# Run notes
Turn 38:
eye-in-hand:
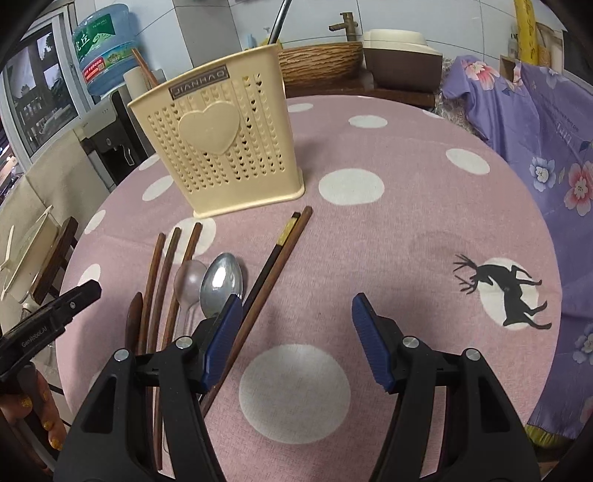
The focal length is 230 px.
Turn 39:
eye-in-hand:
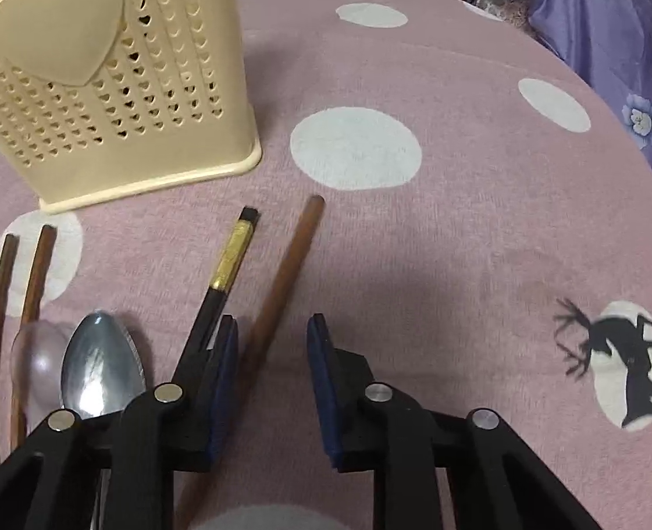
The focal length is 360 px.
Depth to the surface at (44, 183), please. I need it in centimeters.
14.1 cm
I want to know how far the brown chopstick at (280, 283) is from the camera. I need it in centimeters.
14.2 cm
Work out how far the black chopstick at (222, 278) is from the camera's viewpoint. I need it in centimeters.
13.8 cm
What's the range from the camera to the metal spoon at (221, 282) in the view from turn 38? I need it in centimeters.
16.7 cm
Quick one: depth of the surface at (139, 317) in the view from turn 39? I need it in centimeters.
13.2 cm
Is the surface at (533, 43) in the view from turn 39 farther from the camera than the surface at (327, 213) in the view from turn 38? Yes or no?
yes
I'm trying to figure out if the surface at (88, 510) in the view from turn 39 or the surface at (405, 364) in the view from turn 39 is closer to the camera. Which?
the surface at (88, 510) in the view from turn 39
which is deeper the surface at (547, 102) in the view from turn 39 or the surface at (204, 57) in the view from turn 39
the surface at (547, 102) in the view from turn 39
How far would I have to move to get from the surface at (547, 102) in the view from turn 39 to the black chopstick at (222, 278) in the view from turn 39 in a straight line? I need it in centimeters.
27.3 cm
